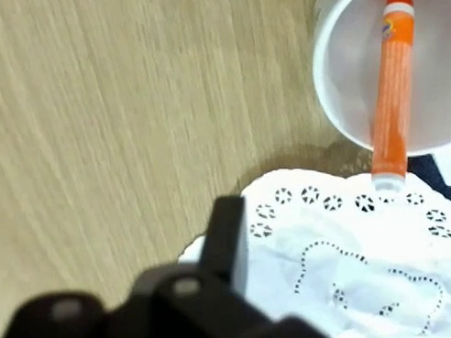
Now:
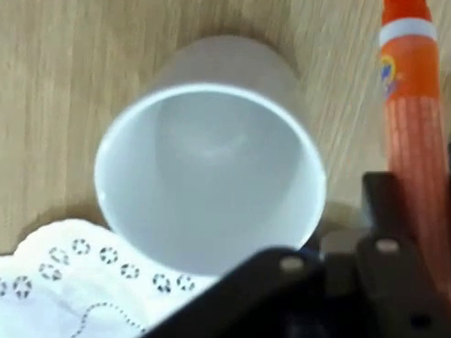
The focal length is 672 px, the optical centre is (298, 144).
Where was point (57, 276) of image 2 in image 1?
[268, 231]
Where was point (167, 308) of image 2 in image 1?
[376, 225]
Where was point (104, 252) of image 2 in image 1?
[305, 193]
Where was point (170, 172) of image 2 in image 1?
[356, 88]
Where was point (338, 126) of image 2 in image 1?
out of view
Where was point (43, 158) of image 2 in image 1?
[229, 124]
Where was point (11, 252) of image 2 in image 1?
hidden
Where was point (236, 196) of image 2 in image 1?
[419, 89]
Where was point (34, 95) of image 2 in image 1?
[208, 69]
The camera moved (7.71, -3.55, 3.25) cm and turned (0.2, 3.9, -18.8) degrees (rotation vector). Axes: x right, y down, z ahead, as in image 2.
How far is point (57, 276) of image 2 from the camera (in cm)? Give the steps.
Same point in image 1: (268, 231)
Lens distortion: small
With the camera's turn undone = (268, 231) rotated by (-0.2, -3.9, 18.8) degrees = (196, 212)
Disparity in x = 196 − 57 = 139 px
Pixels from centre = 196 − 298 = -102 px
Depth = (focal length × move right − pixels from centre × move ahead) / disparity = (672 × 7.71 − (-102) × 3.25) / 139 = (5181.12 − (-331.5)) / 139 = 5512.62 / 139 = 39.7 cm
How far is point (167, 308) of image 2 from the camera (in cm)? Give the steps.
Same point in image 1: (376, 225)
Lens distortion: small
With the camera's turn undone = (376, 225) rotated by (-0.2, -3.9, 18.8) degrees = (300, 240)
Disparity in x = 300 − 167 = 133 px
Pixels from centre = 300 − 298 = 2 px
Depth = (focal length × move right − pixels from centre × move ahead) / disparity = (672 × 7.71 − 2 × 3.25) / 133 = (5181.12 − 6.5) / 133 = 5174.62 / 133 = 38.9 cm
